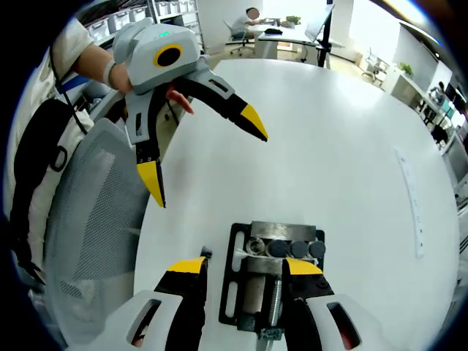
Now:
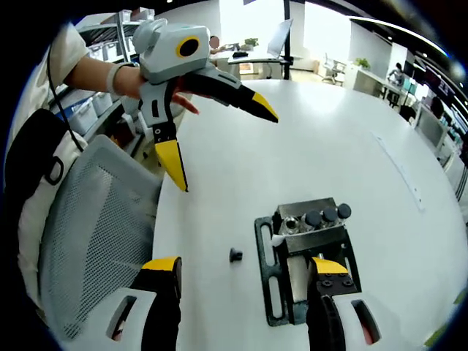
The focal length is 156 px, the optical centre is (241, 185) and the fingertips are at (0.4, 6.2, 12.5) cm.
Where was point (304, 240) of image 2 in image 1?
[265, 263]
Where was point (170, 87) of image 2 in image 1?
[156, 95]
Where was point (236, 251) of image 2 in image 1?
[207, 250]
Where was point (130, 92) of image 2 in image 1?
[122, 92]
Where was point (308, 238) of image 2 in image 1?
[270, 263]
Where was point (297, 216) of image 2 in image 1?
[266, 238]
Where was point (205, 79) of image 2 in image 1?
[195, 84]
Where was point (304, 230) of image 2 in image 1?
[267, 256]
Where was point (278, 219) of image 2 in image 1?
[248, 235]
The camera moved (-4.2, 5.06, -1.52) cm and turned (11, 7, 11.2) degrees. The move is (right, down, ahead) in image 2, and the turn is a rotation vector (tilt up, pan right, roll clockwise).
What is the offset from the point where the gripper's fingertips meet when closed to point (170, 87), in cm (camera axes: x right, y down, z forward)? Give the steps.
Same point in image 1: (156, 95)
Lens distortion: too large to triangulate
Estimated depth: about 14.1 cm
Right of the camera: about -8.3 cm
Down from the camera: about -11.5 cm
Offset = (right, down, depth) - fingertips = (-8.3, -11.5, 14.1) - (0.4, 6.2, 12.5) = (-8.7, -17.7, 1.6) cm
Between the fingers? no
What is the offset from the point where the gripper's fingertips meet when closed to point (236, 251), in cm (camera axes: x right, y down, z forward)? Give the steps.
Same point in image 1: (207, 250)
Lens distortion: small
Corrected for the turn = (207, 250) rotated by (-11, -7, -11.2) degrees = (200, 300)
Parallax in y = 300 - 251 = 49 px
Pixels from centre = 300 - 185 = 115 px
Depth = (focal length * move down - pixels from centre * move ahead) / parallax = (156 * 5.06 - 115 * (-1.52)) / 49 = (789.36 - (-174.8)) / 49 = 964.16 / 49 = 19.7 cm
Right of the camera: about -0.6 cm
Down from the camera: about 8.9 cm
Offset = (right, down, depth) - fingertips = (-0.6, 8.9, 19.7) - (0.4, 6.2, 12.5) = (-1.0, 2.7, 7.2) cm
Between the fingers? no
